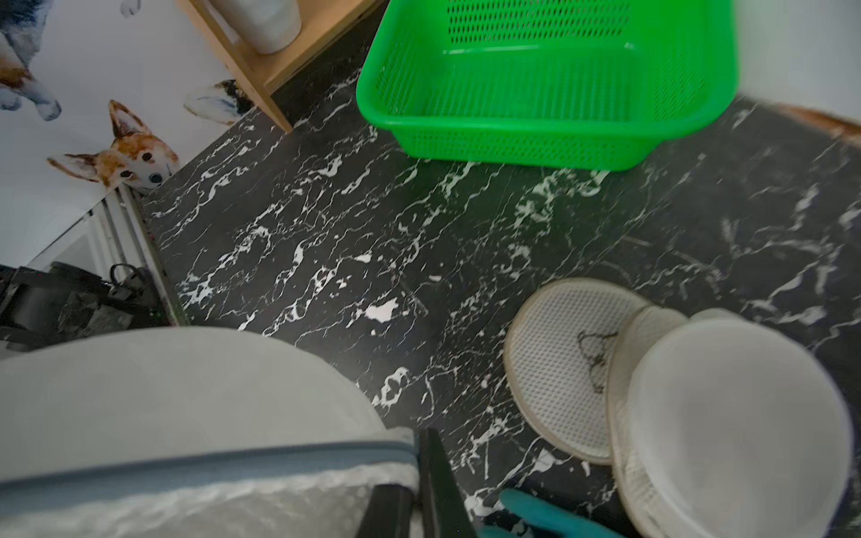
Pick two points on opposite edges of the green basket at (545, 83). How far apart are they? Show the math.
Physical span: about 37.5 cm
Opposite edges: (358, 85), (736, 85)
Span in pixels = 736 - 358 = 378 px
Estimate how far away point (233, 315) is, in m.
0.408
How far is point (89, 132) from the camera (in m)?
0.496
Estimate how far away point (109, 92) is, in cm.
48.1
